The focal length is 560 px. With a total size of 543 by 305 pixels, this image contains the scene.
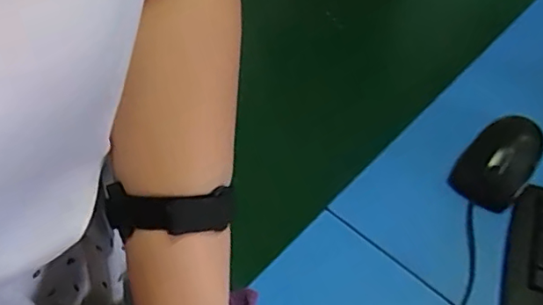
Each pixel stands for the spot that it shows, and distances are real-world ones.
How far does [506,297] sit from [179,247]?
0.293m

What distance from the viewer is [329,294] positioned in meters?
0.486

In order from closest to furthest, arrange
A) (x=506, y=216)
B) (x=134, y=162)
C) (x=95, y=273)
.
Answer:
1. (x=134, y=162)
2. (x=95, y=273)
3. (x=506, y=216)

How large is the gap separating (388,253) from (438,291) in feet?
0.168

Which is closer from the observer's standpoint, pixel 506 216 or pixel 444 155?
pixel 506 216

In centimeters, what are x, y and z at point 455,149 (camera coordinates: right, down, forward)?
(18.8, -0.3, 58.2)

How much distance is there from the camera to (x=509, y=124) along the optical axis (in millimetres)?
571

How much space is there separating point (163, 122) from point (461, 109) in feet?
1.326

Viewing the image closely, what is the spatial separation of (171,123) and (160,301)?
0.357 feet

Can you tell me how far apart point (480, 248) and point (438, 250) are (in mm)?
35

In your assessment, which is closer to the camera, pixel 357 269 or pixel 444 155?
pixel 357 269

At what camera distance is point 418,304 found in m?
0.473

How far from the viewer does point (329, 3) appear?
219.5cm

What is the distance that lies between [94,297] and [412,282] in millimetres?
278

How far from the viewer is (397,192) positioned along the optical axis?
54.5 cm

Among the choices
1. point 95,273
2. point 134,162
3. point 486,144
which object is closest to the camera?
point 134,162

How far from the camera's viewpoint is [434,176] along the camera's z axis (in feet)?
1.844

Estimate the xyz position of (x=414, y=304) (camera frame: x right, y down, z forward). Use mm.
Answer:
(120, 128, 473)

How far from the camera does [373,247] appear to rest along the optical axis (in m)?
0.502

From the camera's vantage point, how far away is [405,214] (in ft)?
1.730

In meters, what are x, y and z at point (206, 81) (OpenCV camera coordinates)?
(-0.039, -0.042, 0.327)

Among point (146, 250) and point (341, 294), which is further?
point (341, 294)

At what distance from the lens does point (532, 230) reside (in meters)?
0.494
